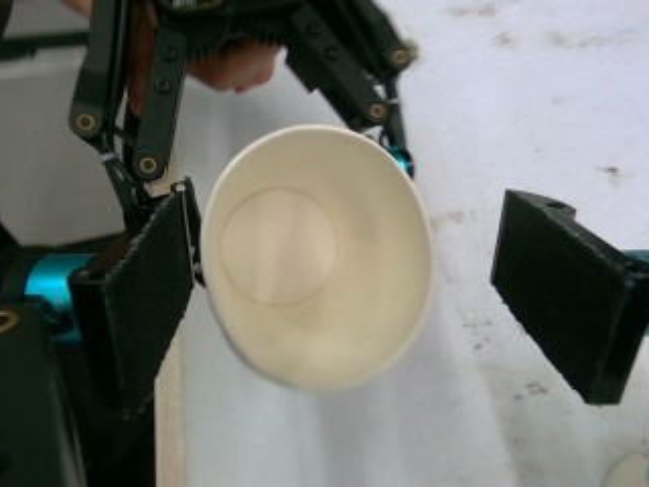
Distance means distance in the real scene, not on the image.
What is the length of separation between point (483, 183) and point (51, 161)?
3.729 ft

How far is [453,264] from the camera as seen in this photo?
23.6cm

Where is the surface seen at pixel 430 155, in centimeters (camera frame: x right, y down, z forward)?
(6.5, -5.4, 27.2)

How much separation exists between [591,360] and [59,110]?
1381 mm

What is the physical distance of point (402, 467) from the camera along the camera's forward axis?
189 mm

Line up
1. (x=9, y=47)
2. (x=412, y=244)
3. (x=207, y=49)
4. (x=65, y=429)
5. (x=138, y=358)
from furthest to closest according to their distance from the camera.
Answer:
(x=9, y=47) → (x=207, y=49) → (x=412, y=244) → (x=138, y=358) → (x=65, y=429)

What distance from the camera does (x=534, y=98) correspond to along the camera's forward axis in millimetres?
297

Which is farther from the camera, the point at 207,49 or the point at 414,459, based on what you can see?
the point at 414,459

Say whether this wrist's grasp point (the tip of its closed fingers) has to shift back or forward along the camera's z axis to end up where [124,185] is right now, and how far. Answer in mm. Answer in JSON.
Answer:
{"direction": "forward", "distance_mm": 33}

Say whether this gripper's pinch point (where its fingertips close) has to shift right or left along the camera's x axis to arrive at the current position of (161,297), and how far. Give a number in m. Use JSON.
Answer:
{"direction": "left", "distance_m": 0.037}

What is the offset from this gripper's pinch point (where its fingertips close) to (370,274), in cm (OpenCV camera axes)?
(0.9, 0.3, 1.9)

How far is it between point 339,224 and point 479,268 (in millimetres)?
122

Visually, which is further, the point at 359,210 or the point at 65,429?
the point at 359,210

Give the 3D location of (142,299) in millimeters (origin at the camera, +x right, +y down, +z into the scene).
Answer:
(-33, 10, 79)

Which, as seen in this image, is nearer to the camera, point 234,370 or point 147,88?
point 147,88

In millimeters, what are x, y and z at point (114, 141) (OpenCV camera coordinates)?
(-73, -36, 150)

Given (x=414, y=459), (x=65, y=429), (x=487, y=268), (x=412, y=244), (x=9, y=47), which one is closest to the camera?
(x=65, y=429)

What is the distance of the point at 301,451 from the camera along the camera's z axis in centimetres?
19.2

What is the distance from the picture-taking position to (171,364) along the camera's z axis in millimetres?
210

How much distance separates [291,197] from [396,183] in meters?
0.035

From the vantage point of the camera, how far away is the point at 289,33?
158mm

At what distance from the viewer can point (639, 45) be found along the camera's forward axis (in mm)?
322

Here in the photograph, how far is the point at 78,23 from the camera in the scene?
1.347m

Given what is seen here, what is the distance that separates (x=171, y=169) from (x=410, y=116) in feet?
0.511

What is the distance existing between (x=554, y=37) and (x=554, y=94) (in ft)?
0.201

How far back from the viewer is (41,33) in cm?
131.7

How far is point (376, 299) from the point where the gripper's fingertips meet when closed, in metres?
0.017
